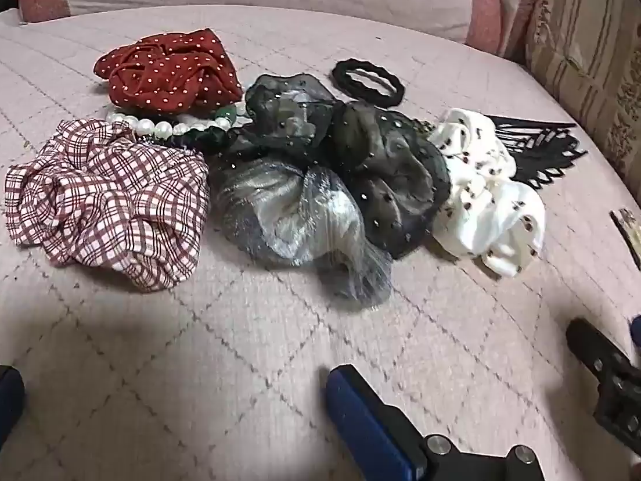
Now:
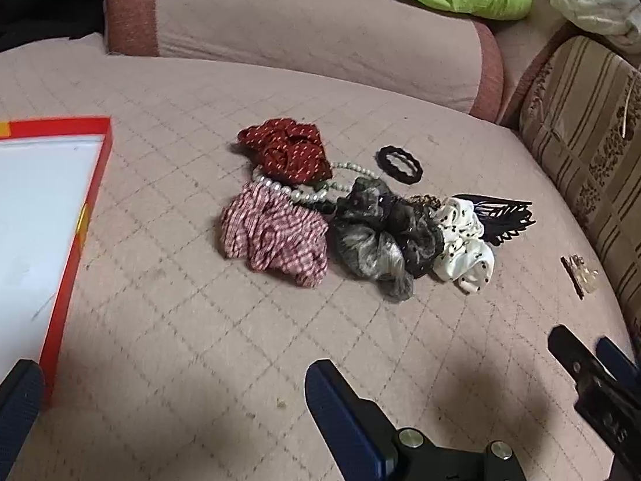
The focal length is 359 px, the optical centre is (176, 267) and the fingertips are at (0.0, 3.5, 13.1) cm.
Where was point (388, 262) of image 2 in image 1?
[329, 229]
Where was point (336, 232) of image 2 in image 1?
[221, 180]
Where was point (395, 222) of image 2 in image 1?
[345, 151]
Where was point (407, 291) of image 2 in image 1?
[375, 287]
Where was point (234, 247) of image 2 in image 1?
[22, 225]
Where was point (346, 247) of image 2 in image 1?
[229, 203]
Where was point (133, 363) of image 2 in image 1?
out of view
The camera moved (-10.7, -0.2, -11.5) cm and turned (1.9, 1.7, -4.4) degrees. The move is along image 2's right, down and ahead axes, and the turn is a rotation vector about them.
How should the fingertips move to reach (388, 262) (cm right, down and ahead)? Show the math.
Match in image 1: (329, 229)
Lens distortion: too large to triangulate
Estimated depth ≈ 23.0 cm
Right of the camera ≈ 15.6 cm
Down from the camera ≈ -0.3 cm
Offset = (right, down, depth) − fingertips = (15.6, -0.3, 23.0) − (0.0, 3.5, 13.1) = (15.6, -3.8, 9.9) cm
Between the fingers? no
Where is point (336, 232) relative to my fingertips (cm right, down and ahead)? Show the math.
Match in image 1: (221, 180)
Lens distortion: too large to triangulate
Estimated depth ≈ 25.6 cm
Right of the camera ≈ 12.4 cm
Down from the camera ≈ -2.7 cm
Offset = (right, down, depth) − fingertips = (12.4, -2.7, 25.6) − (0.0, 3.5, 13.1) = (12.4, -6.2, 12.5) cm
Between the fingers? no
